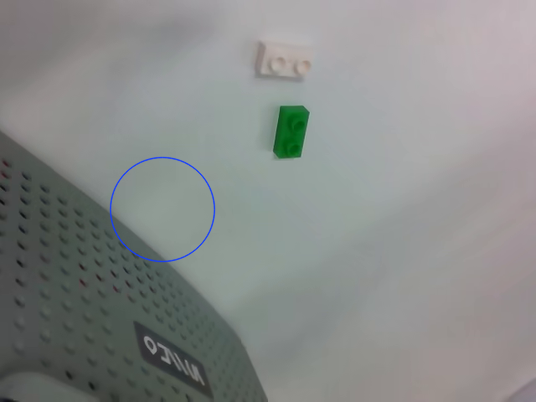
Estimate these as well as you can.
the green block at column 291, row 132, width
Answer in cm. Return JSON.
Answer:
{"answer_cm": 1.9}
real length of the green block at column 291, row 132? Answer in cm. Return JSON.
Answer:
{"answer_cm": 3.3}
